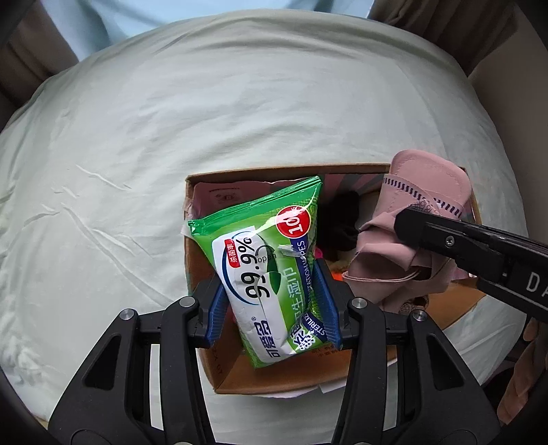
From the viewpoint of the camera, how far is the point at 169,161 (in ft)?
0.79

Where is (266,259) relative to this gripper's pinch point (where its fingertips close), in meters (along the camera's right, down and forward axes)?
(-0.003, -0.015, -0.043)

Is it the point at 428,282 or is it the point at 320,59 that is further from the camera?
the point at 320,59

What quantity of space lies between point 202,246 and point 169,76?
0.35 metres

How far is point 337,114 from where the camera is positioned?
0.912ft

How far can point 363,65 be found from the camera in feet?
1.05

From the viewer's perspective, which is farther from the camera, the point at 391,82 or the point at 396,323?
the point at 391,82

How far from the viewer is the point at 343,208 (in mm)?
205

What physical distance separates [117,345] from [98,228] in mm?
246

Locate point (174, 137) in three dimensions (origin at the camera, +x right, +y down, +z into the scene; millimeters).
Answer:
(-136, -102, 251)

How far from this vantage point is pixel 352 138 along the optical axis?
269 millimetres

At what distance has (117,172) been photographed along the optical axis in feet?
0.76

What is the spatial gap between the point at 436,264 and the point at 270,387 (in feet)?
0.45

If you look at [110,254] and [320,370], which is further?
[110,254]

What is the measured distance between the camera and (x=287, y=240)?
9.0 centimetres

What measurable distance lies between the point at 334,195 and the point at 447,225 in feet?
0.41

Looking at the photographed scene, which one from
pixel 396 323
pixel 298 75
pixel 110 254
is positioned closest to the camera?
pixel 396 323

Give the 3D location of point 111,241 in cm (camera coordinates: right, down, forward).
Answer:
(-20.7, 3.7, 20.9)

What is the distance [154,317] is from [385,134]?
1.124 feet

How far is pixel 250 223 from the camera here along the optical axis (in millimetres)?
93

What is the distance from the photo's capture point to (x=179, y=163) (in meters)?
0.24

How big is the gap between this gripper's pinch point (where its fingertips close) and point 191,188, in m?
0.08

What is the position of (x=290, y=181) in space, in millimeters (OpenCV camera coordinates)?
(12, -24, 162)

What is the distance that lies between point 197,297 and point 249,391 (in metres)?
0.09

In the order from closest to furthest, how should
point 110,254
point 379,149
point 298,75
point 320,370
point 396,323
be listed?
point 396,323, point 320,370, point 110,254, point 379,149, point 298,75

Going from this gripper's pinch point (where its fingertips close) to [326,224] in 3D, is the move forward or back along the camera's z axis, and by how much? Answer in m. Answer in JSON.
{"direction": "forward", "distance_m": 0.077}

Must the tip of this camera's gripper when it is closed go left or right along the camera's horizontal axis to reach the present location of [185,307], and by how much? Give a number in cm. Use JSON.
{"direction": "left", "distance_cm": 3.4}
